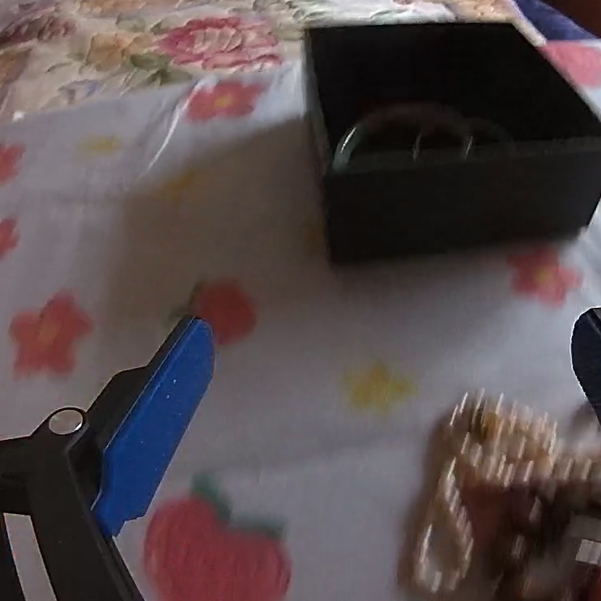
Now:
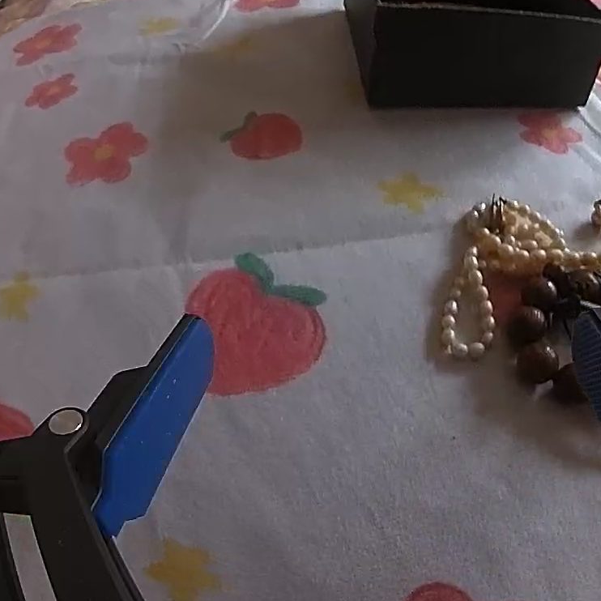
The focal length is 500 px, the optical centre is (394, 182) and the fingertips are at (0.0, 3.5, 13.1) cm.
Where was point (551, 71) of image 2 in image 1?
[546, 203]
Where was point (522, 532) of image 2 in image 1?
out of view
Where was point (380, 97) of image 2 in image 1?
[342, 259]
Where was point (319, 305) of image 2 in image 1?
[283, 537]
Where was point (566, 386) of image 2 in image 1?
out of view
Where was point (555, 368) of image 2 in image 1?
[535, 599]
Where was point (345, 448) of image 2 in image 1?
out of view
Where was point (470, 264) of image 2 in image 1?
[446, 482]
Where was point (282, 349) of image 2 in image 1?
[246, 584]
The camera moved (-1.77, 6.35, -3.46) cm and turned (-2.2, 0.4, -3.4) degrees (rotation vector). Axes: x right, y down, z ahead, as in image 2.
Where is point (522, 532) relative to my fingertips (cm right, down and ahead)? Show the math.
In image 1: out of view, so can't triangulate
Depth by eye ≈ 11.3 cm
Right of the camera ≈ 3.6 cm
Down from the camera ≈ 10.0 cm
Offset = (right, down, depth) - fingertips = (3.6, 10.0, 11.3) - (0.0, 3.5, 13.1) = (3.6, 6.5, -1.8) cm
Between the fingers? no
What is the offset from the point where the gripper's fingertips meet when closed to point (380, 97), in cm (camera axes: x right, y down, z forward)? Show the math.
In image 1: (342, 259)
Lens distortion: small
Without the rotation = (342, 259) rotated by (2.2, -0.4, 3.4) degrees = (335, 236)
Parallax in y = 236 - 97 = 139 px
Pixels from centre = 236 - 182 = 54 px
Depth = (focal length * move down - pixels from centre * move ahead) / parallax = (500 * 6.35 - 54 * (-3.46)) / 139 = (3175 - (-186.84)) / 139 = 3361.84 / 139 = 24.2 cm
Right of the camera = (x - centre x) * depth / focal length = (380 - 394) * 24.2 / 500 = -0.7 cm
Down from the camera = (y - centre y) * depth / focal length = (97 - 182) * 24.2 / 500 = -4.1 cm
Offset = (right, down, depth) - fingertips = (-0.7, -4.1, 24.2) - (0.0, 3.5, 13.1) = (-0.7, -7.6, 11.1) cm
Between the fingers? no
